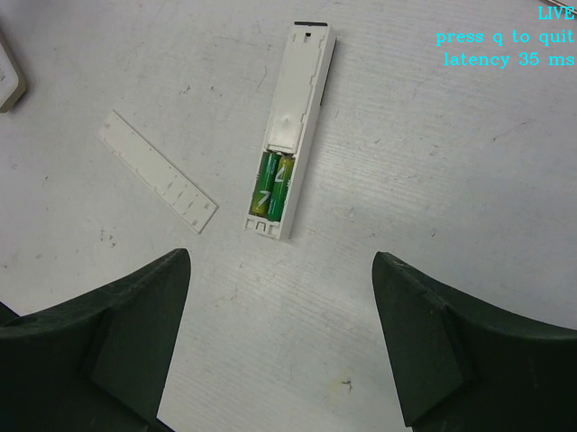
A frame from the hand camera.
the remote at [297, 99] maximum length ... 6 inches.
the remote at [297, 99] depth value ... 9 inches.
